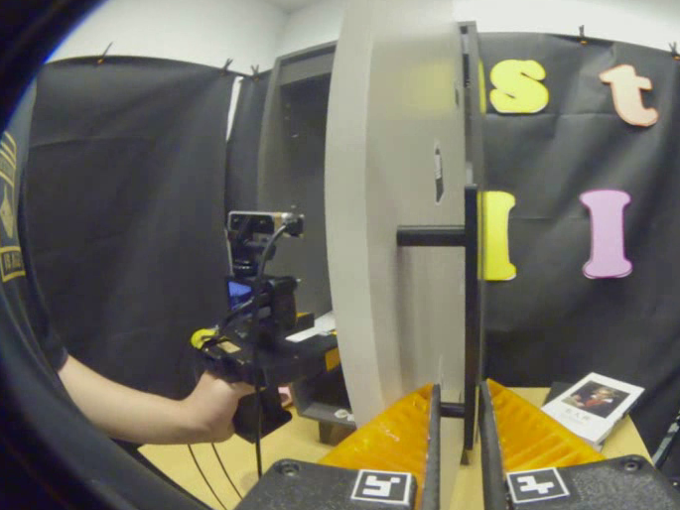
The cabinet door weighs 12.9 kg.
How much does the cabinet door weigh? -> The cabinet door weighs 12.9 kg.
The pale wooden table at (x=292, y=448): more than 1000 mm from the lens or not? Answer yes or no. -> No
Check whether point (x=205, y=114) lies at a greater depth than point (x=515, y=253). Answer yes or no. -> Yes
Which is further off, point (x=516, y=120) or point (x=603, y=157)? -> point (x=516, y=120)
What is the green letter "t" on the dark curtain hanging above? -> The letter "t" on the curtain is pinkish-orange, not green, and it is above a purple letter.
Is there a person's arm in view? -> Yes, on the left.
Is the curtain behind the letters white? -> No, the curtain behind the letters is black.
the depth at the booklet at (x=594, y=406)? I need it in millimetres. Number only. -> 410
